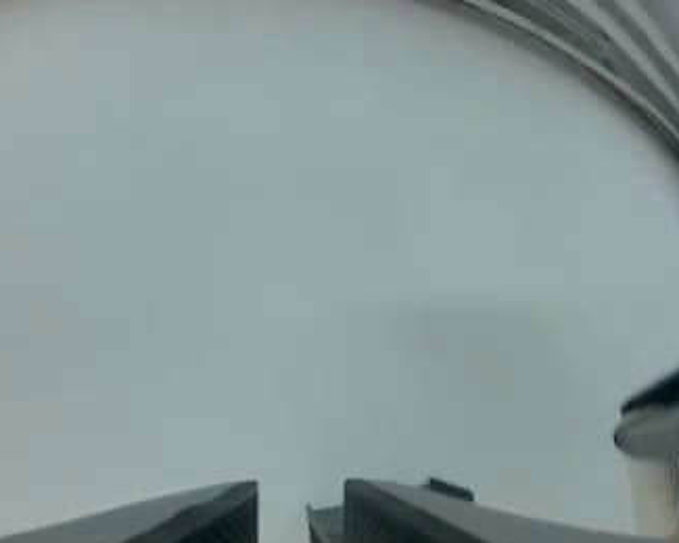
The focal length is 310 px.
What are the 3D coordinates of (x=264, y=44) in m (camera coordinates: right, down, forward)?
(-0.142, -0.478, 0.591)

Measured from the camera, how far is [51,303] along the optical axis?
279 mm

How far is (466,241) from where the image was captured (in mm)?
528

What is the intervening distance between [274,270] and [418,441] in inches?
11.38

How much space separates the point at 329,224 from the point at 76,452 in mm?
425

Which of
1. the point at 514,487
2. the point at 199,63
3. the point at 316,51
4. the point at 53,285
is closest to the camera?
the point at 53,285

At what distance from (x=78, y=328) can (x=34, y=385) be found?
8.4cm

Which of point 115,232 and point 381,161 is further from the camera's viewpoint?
point 381,161

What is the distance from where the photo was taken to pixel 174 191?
39.0 centimetres

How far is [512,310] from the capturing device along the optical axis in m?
0.507

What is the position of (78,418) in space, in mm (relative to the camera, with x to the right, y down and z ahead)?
(-280, 149, 243)

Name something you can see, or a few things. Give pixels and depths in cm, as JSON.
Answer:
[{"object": "holder", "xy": [324, 537], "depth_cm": 22.9}]

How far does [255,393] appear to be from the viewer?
1.058 ft

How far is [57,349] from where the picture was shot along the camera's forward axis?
26.3 centimetres

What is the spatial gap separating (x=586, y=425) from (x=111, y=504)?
2.511 ft

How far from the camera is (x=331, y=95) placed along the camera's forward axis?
57.3cm

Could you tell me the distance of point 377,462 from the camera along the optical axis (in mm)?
334

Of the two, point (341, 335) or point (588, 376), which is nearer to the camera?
point (341, 335)
